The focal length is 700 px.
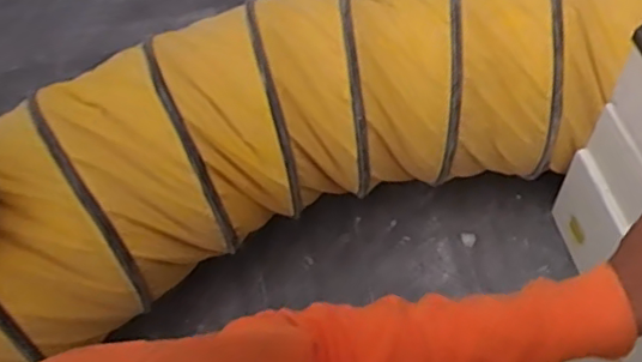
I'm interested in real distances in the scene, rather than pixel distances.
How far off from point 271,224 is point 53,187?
32.7cm

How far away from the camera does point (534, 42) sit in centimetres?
88.4

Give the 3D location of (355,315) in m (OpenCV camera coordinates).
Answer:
(0.024, 0.090, 0.475)

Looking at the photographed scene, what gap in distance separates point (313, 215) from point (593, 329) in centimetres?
65.6

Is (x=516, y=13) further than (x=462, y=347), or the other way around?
(x=516, y=13)

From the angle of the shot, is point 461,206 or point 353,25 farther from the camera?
point 461,206

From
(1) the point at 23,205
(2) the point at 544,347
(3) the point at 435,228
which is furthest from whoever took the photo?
(3) the point at 435,228

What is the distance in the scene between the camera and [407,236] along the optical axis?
1079mm

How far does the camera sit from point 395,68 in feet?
2.986

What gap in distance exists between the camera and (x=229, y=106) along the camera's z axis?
2.844 feet

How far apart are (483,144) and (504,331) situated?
0.520m

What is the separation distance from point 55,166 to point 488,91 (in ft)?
1.748

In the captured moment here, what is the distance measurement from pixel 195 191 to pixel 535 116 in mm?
447

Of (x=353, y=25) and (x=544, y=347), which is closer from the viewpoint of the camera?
(x=544, y=347)

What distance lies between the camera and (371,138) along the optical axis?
0.910 metres

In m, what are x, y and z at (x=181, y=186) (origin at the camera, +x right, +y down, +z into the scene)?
(-0.166, 0.005, 0.860)

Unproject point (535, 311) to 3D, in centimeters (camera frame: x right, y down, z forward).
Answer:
(13.9, 8.4, 44.8)

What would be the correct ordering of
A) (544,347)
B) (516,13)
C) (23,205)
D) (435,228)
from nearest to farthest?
(544,347) < (23,205) < (516,13) < (435,228)

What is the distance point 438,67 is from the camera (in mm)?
910

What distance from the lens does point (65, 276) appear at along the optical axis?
817 millimetres

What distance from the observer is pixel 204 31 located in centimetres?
92.4

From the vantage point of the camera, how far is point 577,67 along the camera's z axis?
0.883 m

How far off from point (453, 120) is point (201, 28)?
358 millimetres
